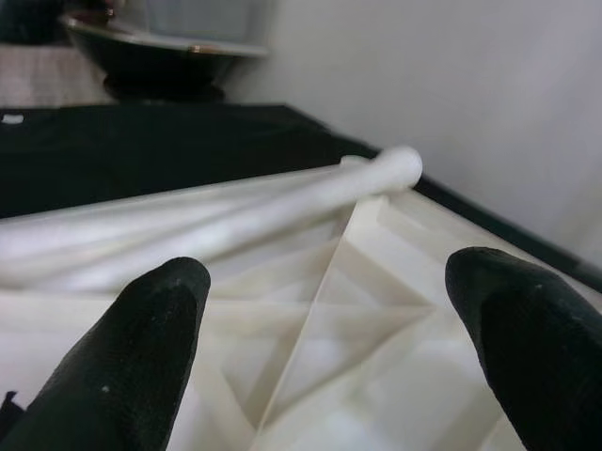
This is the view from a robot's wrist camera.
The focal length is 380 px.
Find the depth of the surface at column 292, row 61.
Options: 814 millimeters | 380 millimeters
814 millimeters
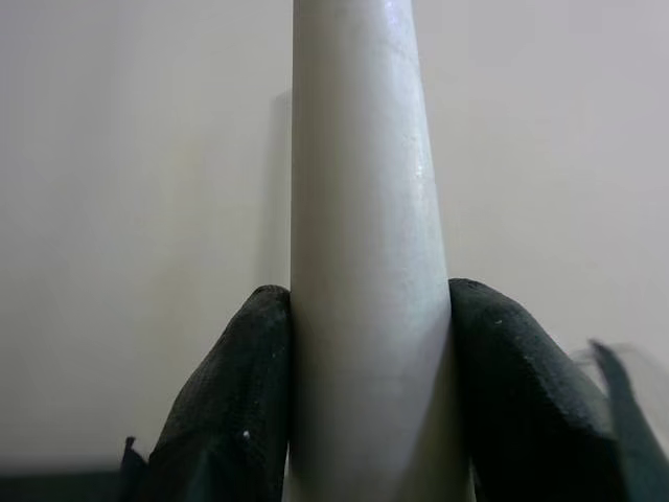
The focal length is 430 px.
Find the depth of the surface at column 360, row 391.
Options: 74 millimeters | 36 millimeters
74 millimeters
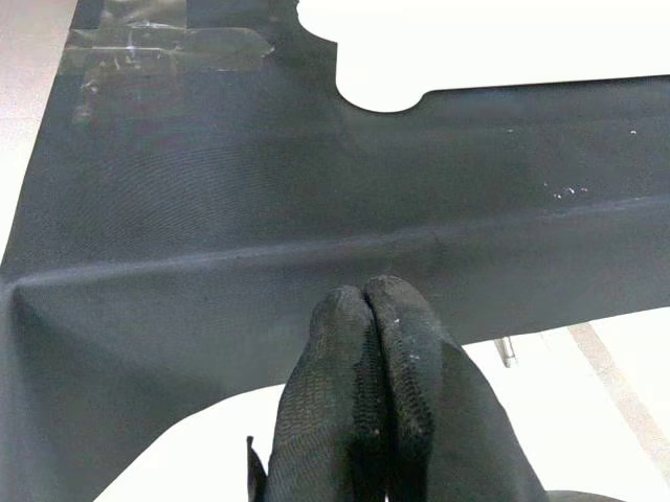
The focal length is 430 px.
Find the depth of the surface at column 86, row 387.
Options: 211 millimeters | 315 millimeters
211 millimeters
